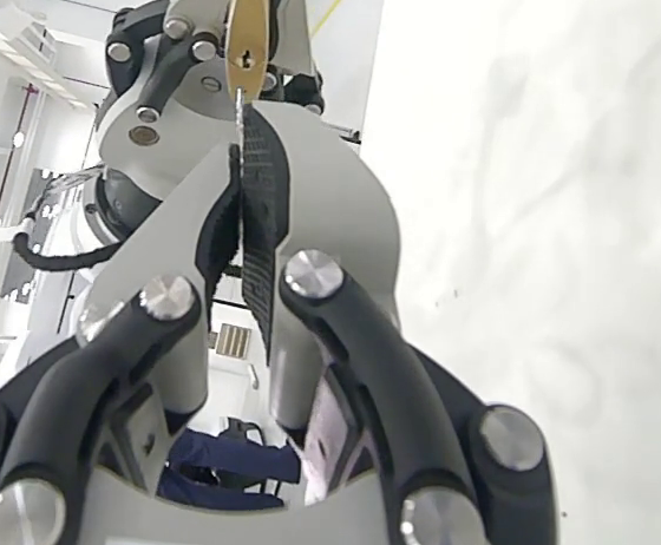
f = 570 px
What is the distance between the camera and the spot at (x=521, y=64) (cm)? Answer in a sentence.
In camera coordinates, the spot at (x=521, y=64) has a depth of 30.3cm.
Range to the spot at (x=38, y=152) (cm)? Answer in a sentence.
Relative to the camera, the spot at (x=38, y=152) sits at a depth of 591.3cm.
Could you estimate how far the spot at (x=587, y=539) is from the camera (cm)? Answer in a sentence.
The distance between the lens and the spot at (x=587, y=539) is 23.8cm.
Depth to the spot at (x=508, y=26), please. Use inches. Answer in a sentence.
The range from the camera to the spot at (x=508, y=26) is 12.6in.
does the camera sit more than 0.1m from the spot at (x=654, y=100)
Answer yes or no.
Yes.
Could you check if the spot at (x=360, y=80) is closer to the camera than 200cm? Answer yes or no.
No.
